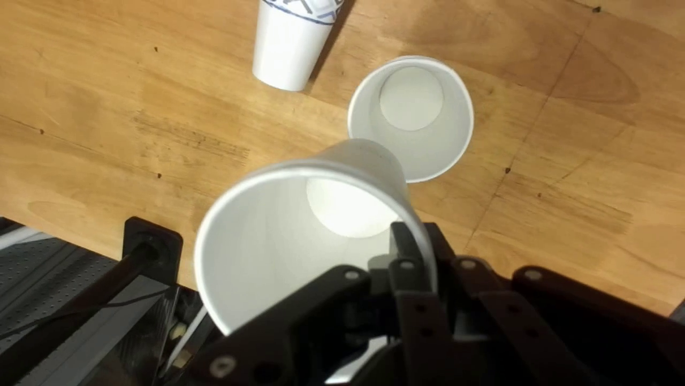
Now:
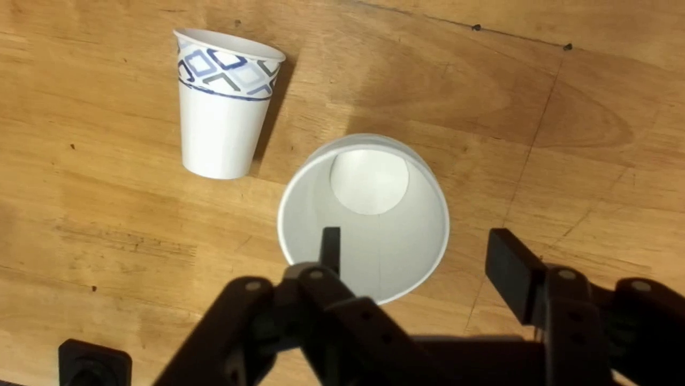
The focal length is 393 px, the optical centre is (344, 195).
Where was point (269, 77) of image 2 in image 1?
[337, 5]
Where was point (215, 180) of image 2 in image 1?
[274, 94]
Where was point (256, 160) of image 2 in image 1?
[310, 79]
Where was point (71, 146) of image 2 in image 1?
[155, 48]
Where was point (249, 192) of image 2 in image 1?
[300, 108]
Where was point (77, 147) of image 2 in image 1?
[160, 50]
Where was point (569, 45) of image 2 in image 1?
[598, 8]
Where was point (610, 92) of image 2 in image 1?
[626, 55]
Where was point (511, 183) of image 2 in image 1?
[525, 127]
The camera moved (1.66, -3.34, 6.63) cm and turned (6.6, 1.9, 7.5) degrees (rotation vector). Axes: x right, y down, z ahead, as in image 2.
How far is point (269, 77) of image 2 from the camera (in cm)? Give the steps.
Same point in image 1: (337, 5)
Lens distortion: small
Without the rotation = (337, 5) rotated by (-6.6, -1.9, -7.5) degrees = (304, 61)
Shift in x = 304 - 269 = 35 px
Pixels from centre = 304 - 344 = -40 px
Depth = (focal length × move right - pixels from centre × move ahead) / shift = (393 × 1.66 - (-40) × 6.63) / 35 = (652.38 - (-265.2)) / 35 = 917.58 / 35 = 26.2 cm
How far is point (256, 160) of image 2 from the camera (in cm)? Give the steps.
Same point in image 1: (310, 79)
Lens distortion: small
Without the rotation = (310, 79) rotated by (-6.6, -1.9, -7.5) degrees = (286, 132)
Shift in x = 286 - 256 = 30 px
Pixels from centre = 286 - 344 = -58 px
Depth = (focal length × move right - pixels from centre × move ahead) / shift = (393 × 1.66 - (-58) × 6.63) / 30 = (652.38 - (-384.54)) / 30 = 1036.92 / 30 = 34.6 cm
